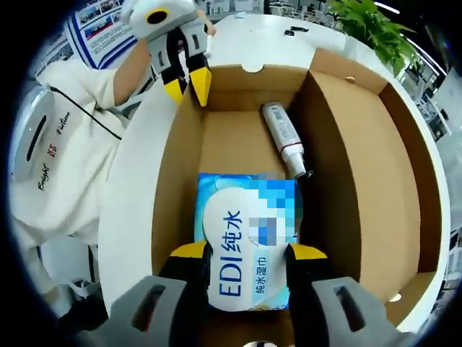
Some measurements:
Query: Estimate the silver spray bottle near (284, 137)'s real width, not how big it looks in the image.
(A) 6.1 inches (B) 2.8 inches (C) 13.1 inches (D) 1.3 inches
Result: (D) 1.3 inches
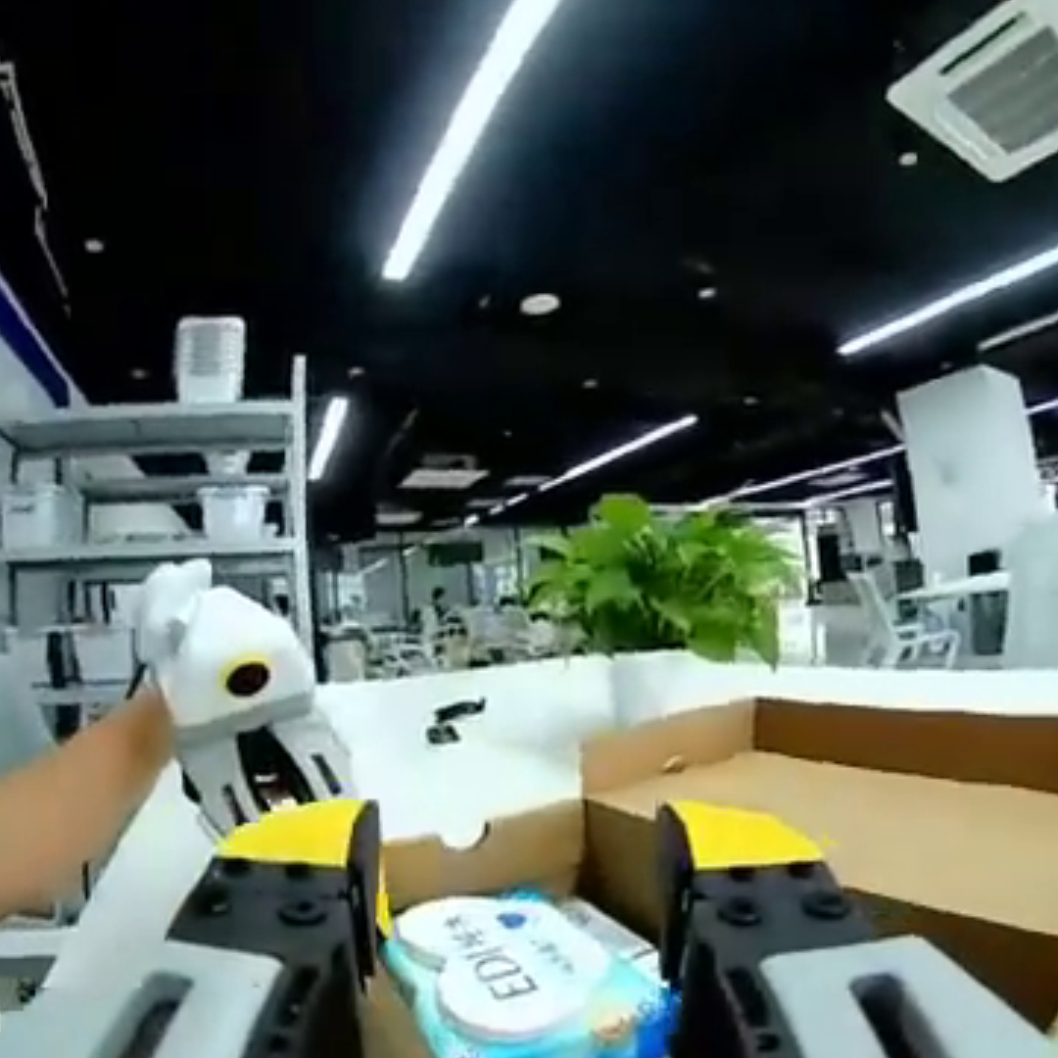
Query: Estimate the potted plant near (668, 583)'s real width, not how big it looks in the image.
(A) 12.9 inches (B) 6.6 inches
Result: (B) 6.6 inches
